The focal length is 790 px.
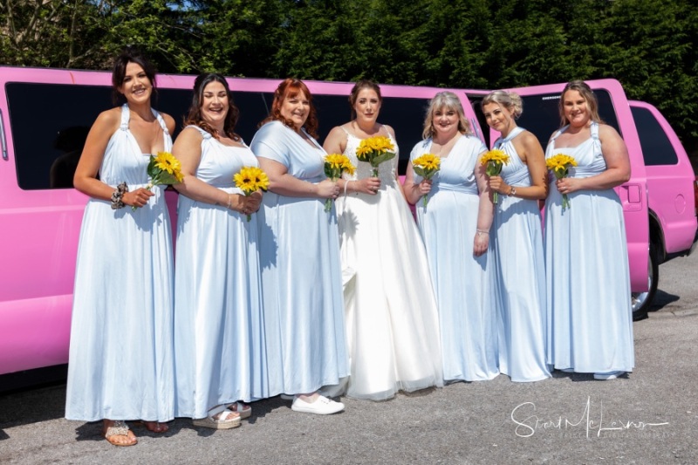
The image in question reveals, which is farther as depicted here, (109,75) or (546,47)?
(546,47)

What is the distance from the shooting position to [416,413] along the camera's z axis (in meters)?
4.80

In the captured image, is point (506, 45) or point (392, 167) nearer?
point (392, 167)

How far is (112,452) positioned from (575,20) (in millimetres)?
15410

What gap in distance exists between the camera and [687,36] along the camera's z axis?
18.7m

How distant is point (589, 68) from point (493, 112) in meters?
11.5

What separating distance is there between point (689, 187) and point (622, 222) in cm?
303

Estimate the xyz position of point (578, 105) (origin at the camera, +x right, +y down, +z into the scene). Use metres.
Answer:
(1.58, -0.87, 5.45)

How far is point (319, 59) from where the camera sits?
549 inches

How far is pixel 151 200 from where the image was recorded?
434 centimetres

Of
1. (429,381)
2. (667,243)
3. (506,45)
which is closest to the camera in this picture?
(429,381)

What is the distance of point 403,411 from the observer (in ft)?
15.9

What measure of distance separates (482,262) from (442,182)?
62cm

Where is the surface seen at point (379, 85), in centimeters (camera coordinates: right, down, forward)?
(22, -108, 583)

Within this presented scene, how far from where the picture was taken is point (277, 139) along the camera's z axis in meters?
4.80

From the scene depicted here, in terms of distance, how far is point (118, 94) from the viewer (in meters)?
4.63

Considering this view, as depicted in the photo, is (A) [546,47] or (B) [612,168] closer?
(B) [612,168]

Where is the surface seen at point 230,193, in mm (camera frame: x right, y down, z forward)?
(-680, -226, 4570)

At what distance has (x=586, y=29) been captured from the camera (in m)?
17.1

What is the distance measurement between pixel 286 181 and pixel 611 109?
3.65 meters

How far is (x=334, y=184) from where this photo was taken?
4902mm

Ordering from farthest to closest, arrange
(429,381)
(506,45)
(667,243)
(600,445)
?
(506,45)
(667,243)
(429,381)
(600,445)

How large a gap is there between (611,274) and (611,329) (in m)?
0.38
